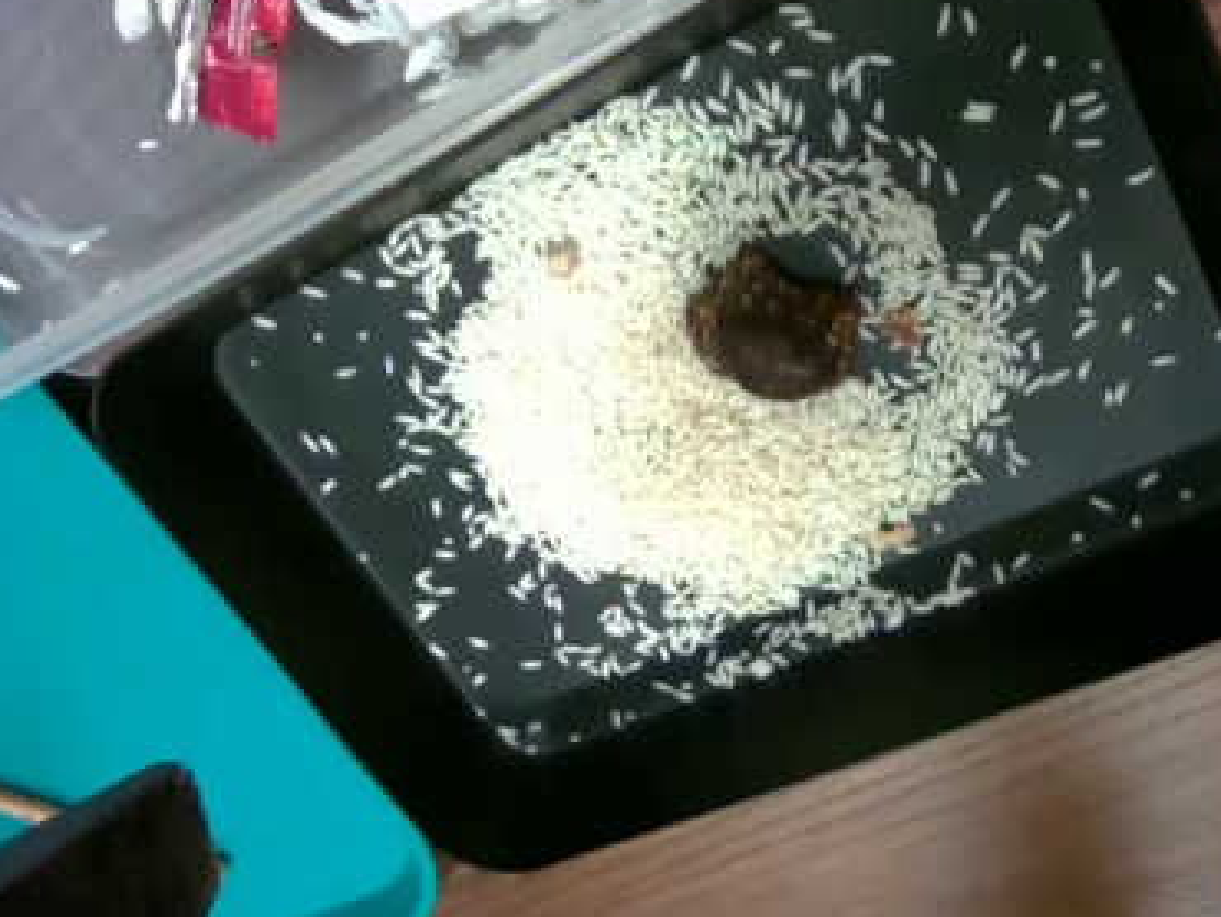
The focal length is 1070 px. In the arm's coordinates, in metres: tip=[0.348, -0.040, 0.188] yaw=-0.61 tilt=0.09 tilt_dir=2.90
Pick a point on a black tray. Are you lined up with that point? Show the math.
Black tray: at (1146, 592)
Going straight down, the gripper lands at: (785, 234)
Offset right in the image: about 0.100 m
Offset up in the image: about -0.091 m
Image right, in the arm's axes = (cos(yaw), sin(yaw)) = (cos(-0.61), sin(-0.61)) = (0.820, -0.573)
Image up, in the arm's axes = (-sin(yaw), cos(yaw)) = (0.573, 0.820)
Move = offset right * image right + offset up * image up = 0.100 * (0.820, -0.573) + (-0.091) * (0.573, 0.820) = (0.030, -0.132) m
Goal = tip + move = (0.348, -0.040) + (0.030, -0.132) = (0.378, -0.172) m
Distance to move = sqrt(0.030^2 + (-0.132)^2) = 0.135 m
Lined up (within 0.02 m)? 0.135 >= 0.02, so no
